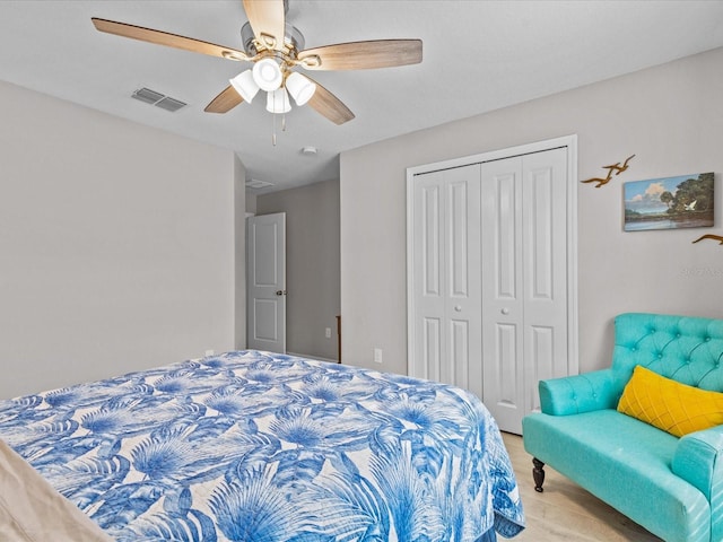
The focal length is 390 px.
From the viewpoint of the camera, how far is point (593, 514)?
75.4 inches

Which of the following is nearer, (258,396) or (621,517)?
(258,396)

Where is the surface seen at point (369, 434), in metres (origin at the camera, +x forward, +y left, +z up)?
(1.14, -0.02, -0.48)

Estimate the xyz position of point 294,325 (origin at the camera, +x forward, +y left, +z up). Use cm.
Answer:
(561, 97, -79)

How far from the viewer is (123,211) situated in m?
3.20

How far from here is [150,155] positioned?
3371mm

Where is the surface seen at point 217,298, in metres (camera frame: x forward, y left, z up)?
(3.88, 1.44, -0.28)

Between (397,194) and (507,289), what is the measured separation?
4.42 ft

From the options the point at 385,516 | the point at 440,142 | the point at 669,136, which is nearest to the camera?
the point at 385,516

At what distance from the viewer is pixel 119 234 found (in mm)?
3172

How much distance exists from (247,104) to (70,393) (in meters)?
2.22

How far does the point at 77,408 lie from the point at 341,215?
119 inches

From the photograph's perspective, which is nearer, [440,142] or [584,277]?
[584,277]

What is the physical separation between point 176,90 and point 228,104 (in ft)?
2.57

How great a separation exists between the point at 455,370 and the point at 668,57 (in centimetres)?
253

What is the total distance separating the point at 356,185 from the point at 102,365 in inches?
106

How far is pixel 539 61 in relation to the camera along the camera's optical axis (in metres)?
2.34

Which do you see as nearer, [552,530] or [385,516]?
[385,516]

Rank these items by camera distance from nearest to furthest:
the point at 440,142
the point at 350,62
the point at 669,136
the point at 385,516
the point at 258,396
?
the point at 385,516 → the point at 258,396 → the point at 350,62 → the point at 669,136 → the point at 440,142

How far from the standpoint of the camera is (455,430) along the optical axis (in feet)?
4.21

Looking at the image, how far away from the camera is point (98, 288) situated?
3.04m

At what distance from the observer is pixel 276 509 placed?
2.72 feet

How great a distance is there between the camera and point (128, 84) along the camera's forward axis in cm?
259
